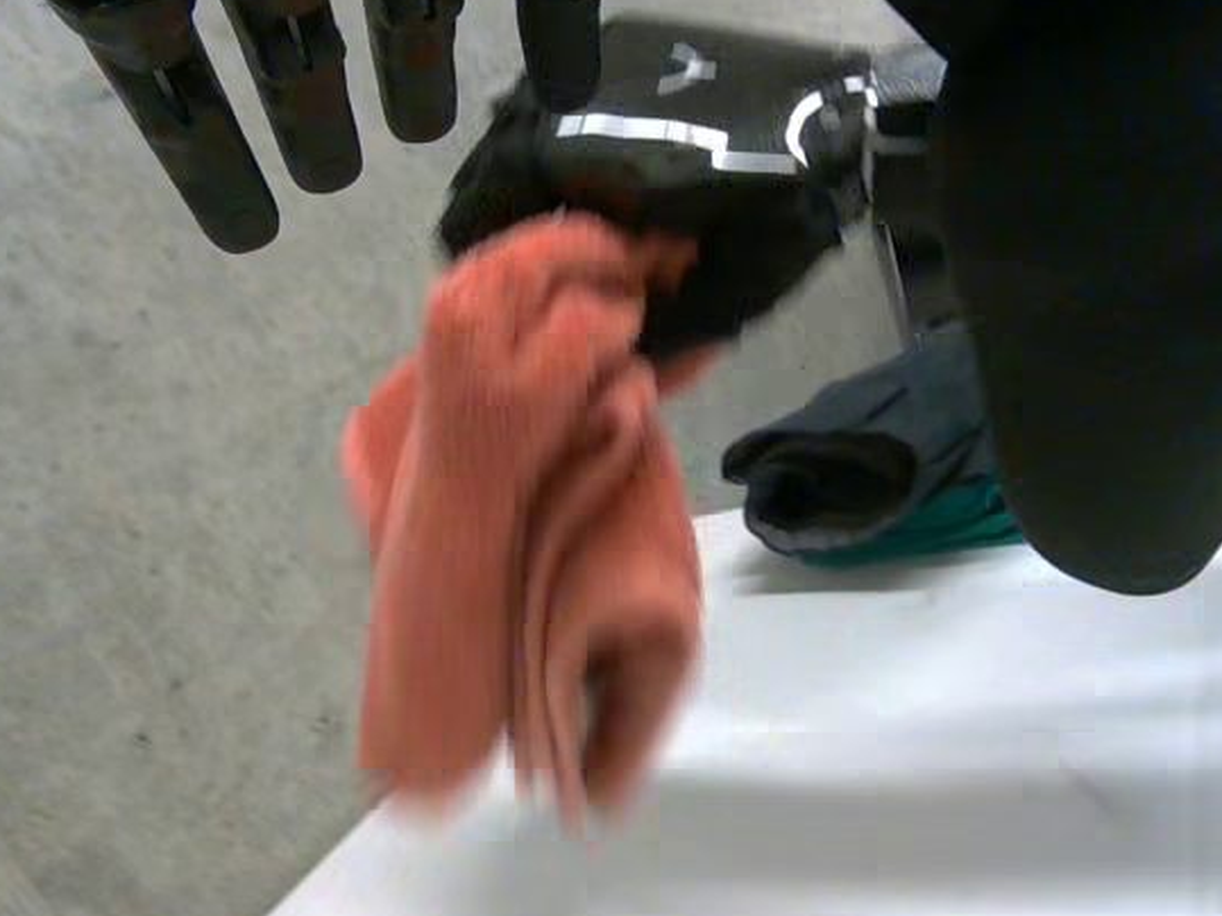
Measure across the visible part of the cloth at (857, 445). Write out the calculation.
True size: about 13.4 cm
Edge pixels: (842, 382), (884, 557)
Size in pixels = sqrt((884 - 842)^2 + (557 - 382)^2) = 180 px
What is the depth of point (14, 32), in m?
0.617
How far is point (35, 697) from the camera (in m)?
0.539
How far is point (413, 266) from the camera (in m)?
0.839
